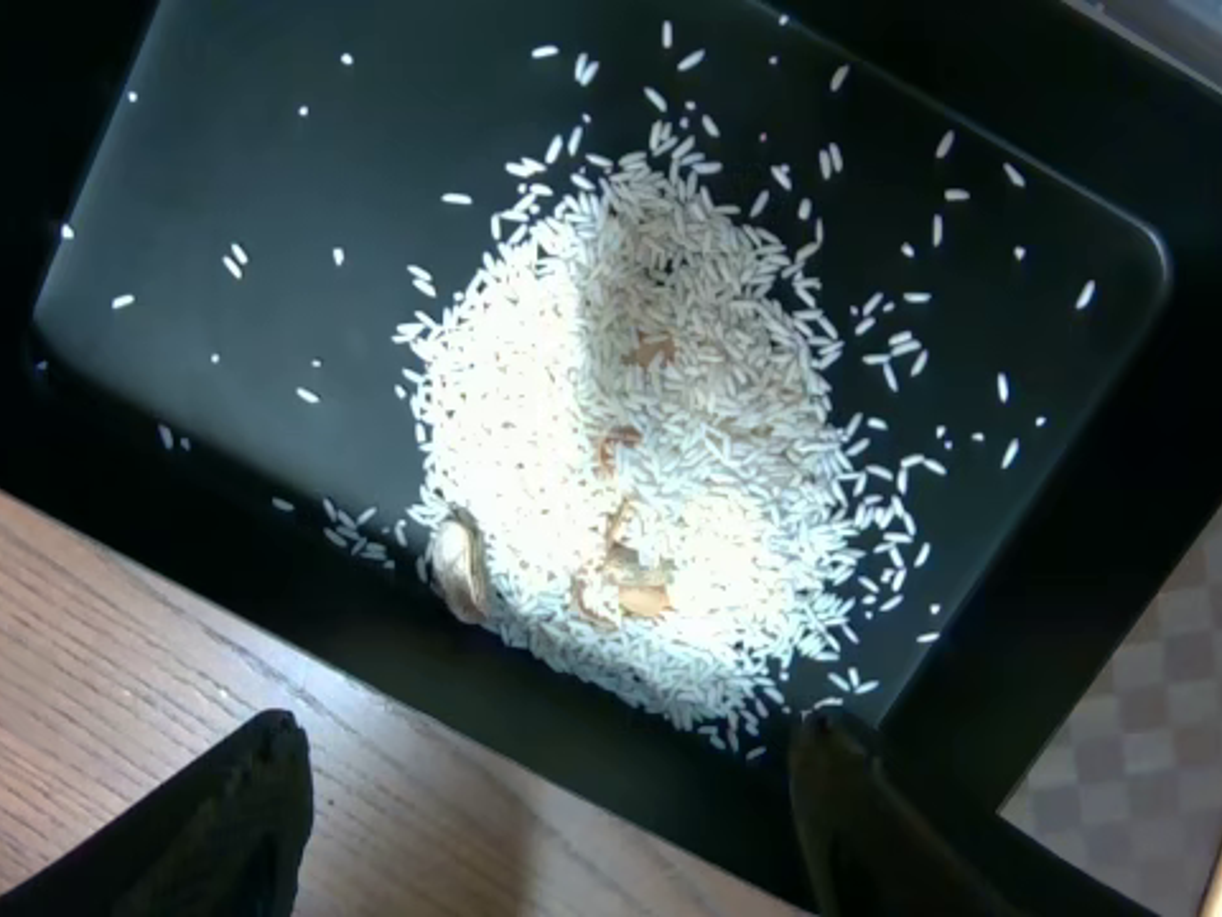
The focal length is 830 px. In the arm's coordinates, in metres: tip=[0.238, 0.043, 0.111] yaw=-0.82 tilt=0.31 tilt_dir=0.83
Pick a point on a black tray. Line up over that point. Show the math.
Black tray: pixel (1185, 199)
Where the gripper would land: (552, 525)
Error right in the image ≈ 0.141 m
Error up in the image ≈ 0.079 m
Image right, in the arm's axes = (cos(yaw), sin(yaw)) = (cos(-0.82), sin(-0.82)) = (0.682, -0.731)
Image up, in the arm's axes = (-sin(yaw), cos(yaw)) = (0.731, 0.682)
Move = error right * image right + error up * image up = 0.141 * (0.682, -0.731) + 0.079 * (0.731, 0.682) = (0.154, -0.049) m
New position = tip + move = (0.238, 0.043) + (0.154, -0.049) = (0.392, -0.006) m
Distance to move = sqrt(0.154^2 + (-0.049)^2) = 0.162 m
Lined up before the move (within 0.02 m)? 0.162 >= 0.02, so no
